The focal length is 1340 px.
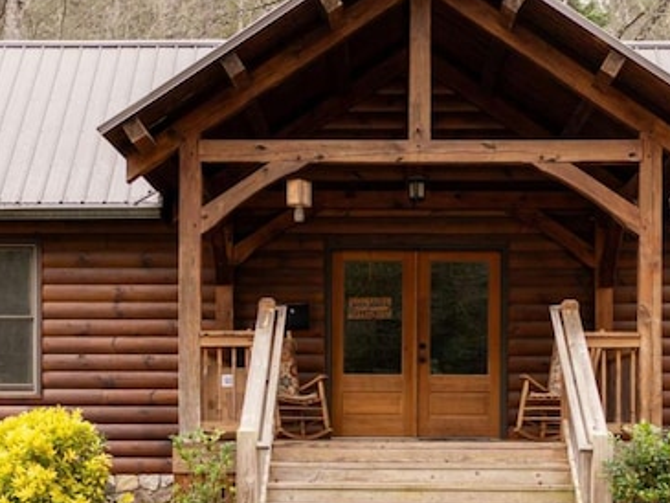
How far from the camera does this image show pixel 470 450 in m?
11.1

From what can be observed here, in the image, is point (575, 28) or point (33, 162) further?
point (33, 162)

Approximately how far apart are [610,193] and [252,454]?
11.2ft

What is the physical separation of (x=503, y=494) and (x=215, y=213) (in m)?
3.16

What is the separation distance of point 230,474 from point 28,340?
10.4 feet

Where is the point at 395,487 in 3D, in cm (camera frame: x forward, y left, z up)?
(1054, -48, -186)

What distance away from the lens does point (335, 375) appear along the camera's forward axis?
523 inches

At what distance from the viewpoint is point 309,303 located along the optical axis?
1324 cm

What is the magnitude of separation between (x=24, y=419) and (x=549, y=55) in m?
5.03

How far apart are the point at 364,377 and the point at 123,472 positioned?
248cm

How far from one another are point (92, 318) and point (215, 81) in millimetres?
3255

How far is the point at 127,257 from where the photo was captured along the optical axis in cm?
1271

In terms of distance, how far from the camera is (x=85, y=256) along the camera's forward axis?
12.7 m

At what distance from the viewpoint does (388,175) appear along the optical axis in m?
12.8

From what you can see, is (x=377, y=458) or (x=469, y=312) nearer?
(x=377, y=458)

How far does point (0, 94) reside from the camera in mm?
13808

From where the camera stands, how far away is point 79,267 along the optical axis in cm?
1275

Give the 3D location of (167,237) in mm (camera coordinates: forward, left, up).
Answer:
(12629, 1554, 130)

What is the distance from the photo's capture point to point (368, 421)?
13.3 m

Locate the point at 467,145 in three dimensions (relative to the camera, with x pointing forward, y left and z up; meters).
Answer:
(10.53, -1.05, 0.84)

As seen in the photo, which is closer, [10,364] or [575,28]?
[575,28]
